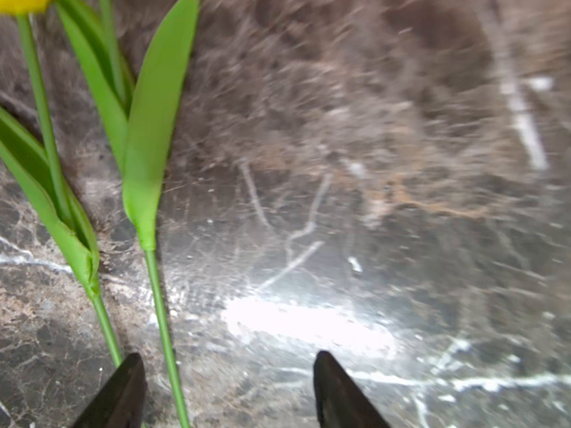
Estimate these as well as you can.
depth of the spot at pixel (452, 185)
Answer in metres. 0.182
How far apart, point to point, are the spot at pixel (13, 420) and the spot at pixel (398, 175) (metres)? 0.255
Estimate depth: the spot at pixel (13, 420). Answer in metres. 0.157
What depth would a depth sensor at the camera report for the spot at pixel (180, 348) (metres)? 0.169
